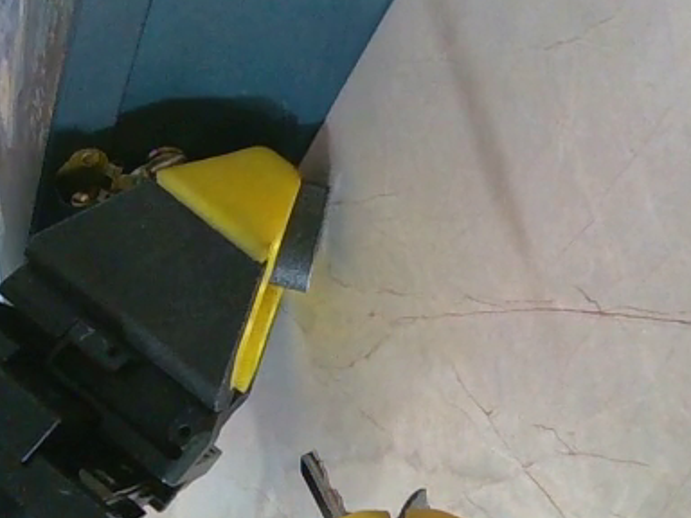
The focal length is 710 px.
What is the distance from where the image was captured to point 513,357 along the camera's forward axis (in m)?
0.15

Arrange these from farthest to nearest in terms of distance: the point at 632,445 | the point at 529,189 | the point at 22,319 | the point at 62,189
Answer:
1. the point at 62,189
2. the point at 22,319
3. the point at 529,189
4. the point at 632,445

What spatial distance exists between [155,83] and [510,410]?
0.386 ft

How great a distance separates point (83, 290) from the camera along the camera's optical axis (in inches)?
6.74

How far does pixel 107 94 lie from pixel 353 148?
0.07m

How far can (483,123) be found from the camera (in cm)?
15.8

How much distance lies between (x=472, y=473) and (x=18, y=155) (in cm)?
16.2

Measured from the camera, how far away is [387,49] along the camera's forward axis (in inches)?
7.42

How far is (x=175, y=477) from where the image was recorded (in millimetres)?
171

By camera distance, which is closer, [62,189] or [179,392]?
[179,392]

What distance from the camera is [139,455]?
0.17 metres

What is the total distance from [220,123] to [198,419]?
0.270 feet

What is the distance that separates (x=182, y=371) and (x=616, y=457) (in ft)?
0.32

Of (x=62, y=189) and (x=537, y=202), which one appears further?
(x=62, y=189)

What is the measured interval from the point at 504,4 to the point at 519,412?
0.09 m

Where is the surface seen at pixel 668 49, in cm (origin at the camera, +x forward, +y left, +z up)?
(12.0, -5.6, 3.6)

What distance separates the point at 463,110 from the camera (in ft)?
0.54

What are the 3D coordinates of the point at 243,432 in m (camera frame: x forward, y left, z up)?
(0.269, 0.038, -0.066)

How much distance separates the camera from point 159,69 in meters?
0.18

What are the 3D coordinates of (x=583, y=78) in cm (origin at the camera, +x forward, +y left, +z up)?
(13.5, -4.6, 3.5)

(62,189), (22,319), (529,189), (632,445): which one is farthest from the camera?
(62,189)

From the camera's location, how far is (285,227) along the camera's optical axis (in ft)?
0.61

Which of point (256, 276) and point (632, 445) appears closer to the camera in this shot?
point (632, 445)
